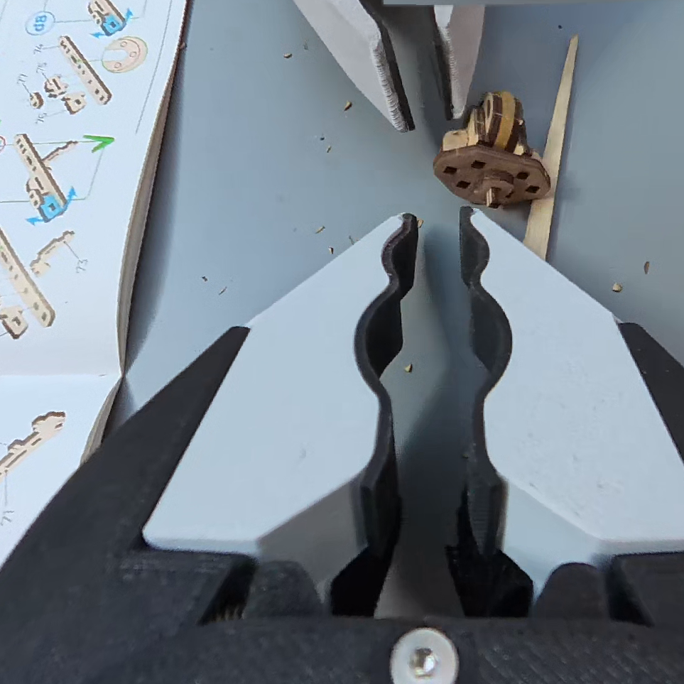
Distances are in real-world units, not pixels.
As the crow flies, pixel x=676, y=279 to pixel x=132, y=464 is 13.3 centimeters.
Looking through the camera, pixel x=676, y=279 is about 14.0 centimeters away.
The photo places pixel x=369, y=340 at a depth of 9.8 centimeters.
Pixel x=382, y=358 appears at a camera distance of 10.7 centimeters.
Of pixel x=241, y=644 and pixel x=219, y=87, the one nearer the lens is pixel x=241, y=644.
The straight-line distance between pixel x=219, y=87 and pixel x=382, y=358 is 12.3 centimeters.
